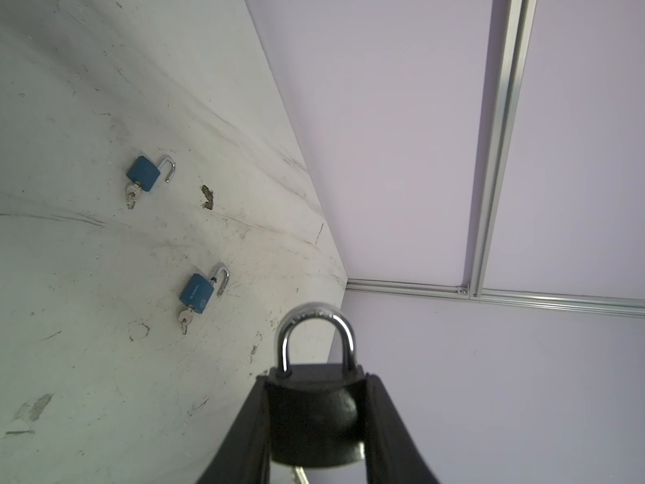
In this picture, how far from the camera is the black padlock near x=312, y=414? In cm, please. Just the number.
8.3
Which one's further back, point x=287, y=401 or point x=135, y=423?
point x=135, y=423
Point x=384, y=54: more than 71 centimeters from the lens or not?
Nope
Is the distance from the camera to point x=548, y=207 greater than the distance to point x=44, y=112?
Yep
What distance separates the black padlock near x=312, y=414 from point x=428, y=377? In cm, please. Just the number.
77.2
